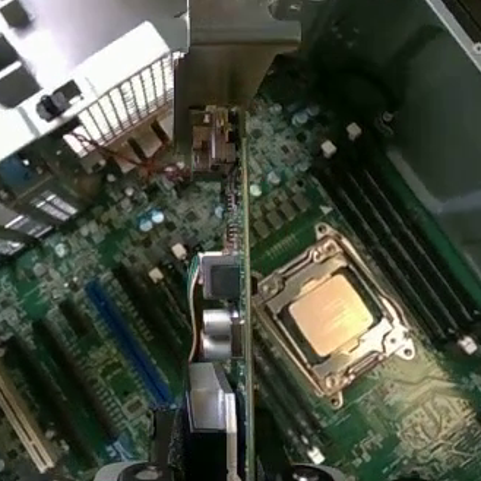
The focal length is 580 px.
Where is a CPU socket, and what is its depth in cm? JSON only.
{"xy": [329, 315], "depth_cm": 35.9}
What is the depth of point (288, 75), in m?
0.386
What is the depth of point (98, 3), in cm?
41.3
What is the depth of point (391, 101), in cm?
33.3
